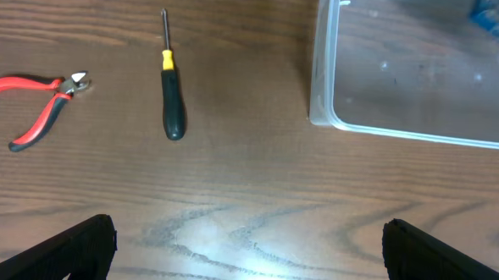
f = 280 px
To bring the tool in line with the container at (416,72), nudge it right.
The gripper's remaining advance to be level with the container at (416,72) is 10.2 in.
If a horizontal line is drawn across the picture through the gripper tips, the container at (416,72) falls above it.
